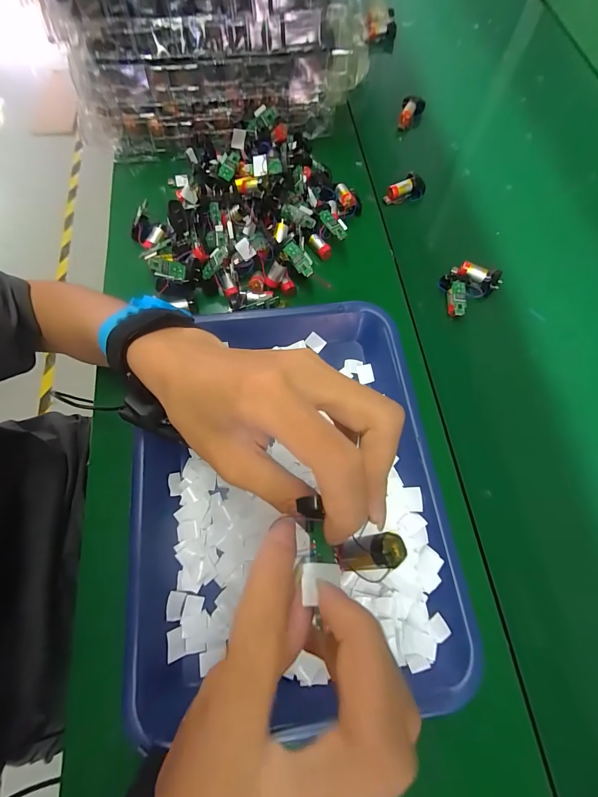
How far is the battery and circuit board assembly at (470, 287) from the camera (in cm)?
38.9
